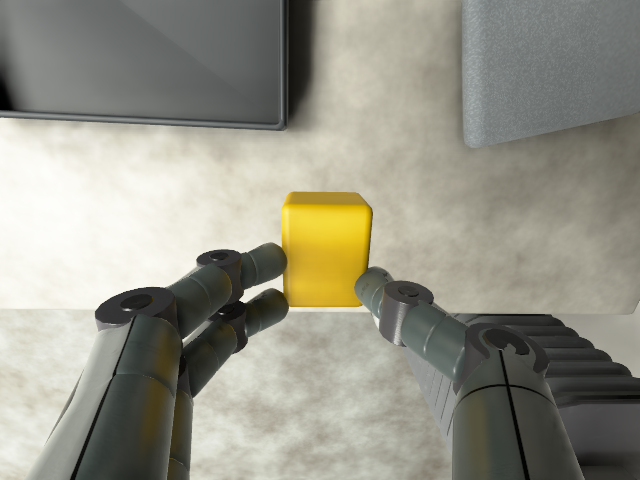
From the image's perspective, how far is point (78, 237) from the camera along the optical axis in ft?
1.181

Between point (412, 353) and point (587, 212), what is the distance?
28.52 inches

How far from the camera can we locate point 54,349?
144.3 centimetres

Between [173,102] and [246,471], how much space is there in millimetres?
2353

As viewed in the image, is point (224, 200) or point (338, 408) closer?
point (224, 200)

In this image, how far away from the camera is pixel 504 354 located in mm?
71

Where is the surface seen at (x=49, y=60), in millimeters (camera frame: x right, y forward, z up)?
(-283, 286, 188)

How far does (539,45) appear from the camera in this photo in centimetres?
28.1

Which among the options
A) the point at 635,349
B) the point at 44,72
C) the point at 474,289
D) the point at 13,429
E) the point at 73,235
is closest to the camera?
the point at 44,72

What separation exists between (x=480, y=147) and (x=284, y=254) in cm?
33.7

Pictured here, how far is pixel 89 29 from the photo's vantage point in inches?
10.97

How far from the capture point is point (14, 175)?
1.081 feet

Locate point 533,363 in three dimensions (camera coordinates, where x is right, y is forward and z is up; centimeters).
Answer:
(5.5, 7.0, -3.2)

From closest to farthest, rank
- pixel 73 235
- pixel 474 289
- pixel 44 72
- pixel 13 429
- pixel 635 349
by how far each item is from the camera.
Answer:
pixel 44 72 < pixel 73 235 < pixel 474 289 < pixel 635 349 < pixel 13 429

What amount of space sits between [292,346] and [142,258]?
1.270 meters

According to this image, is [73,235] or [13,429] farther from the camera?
[13,429]

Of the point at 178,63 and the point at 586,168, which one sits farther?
the point at 586,168

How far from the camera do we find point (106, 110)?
0.305 metres

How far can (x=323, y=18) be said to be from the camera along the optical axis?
0.289 m

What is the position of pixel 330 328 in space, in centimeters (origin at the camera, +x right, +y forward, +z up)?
(5.7, 147.8, -47.9)

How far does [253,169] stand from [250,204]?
0.147ft

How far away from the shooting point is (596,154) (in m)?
0.353

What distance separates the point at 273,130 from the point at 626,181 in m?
0.471
